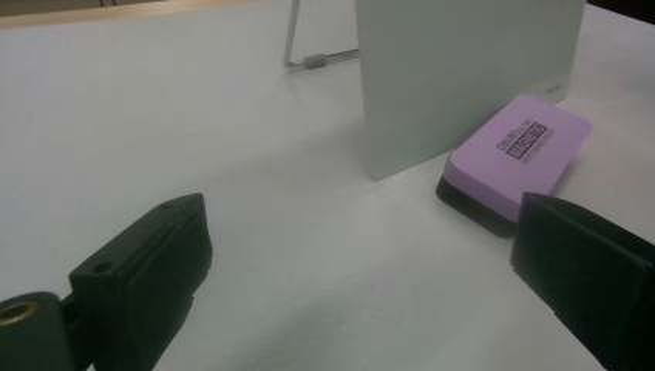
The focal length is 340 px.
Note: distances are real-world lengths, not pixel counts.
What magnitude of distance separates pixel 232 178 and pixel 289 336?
9.7cm

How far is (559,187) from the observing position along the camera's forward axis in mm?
217

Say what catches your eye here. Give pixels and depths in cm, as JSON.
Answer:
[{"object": "upright board", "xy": [454, 70], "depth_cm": 20.8}]

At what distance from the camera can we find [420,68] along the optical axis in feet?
0.633

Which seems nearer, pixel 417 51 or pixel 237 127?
pixel 417 51

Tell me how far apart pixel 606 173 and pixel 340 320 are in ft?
0.705

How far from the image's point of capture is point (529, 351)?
14.5 cm

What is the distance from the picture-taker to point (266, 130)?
0.230m

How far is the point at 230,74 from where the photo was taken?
0.275 meters

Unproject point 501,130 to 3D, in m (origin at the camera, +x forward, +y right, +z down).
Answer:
(0.206, 0.107, -0.034)

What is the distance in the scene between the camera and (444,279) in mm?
165

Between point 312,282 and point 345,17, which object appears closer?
point 312,282

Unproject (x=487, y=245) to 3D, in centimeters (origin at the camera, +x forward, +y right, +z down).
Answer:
(18.1, 8.7, 3.2)

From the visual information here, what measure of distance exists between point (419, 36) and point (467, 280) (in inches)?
5.20

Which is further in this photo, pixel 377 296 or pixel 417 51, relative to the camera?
pixel 417 51

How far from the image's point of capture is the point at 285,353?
13.7cm

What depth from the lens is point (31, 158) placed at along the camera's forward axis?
0.196 m

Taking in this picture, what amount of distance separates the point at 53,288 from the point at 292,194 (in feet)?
0.388
